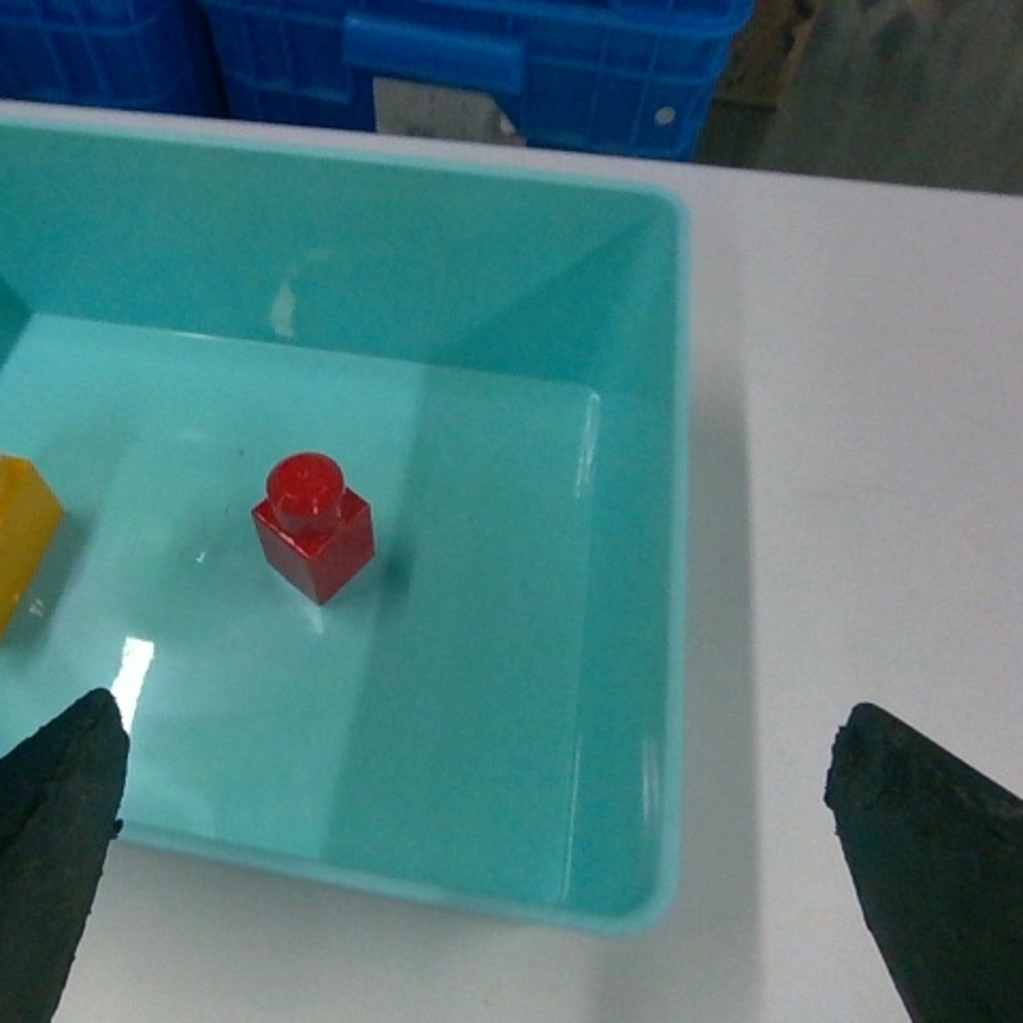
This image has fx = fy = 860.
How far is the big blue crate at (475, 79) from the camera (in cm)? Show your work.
True span: about 29.9 cm
Opposite edges: (224, 79), (717, 79)
Span in pixels = 717 - 224 = 493 px
Distance from the camera = focal length * true span / span in pixels = 860 * 29.9 / 493 = 52.2 cm
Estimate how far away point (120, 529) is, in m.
0.34
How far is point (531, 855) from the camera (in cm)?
27.5
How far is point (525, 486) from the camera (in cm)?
34.5
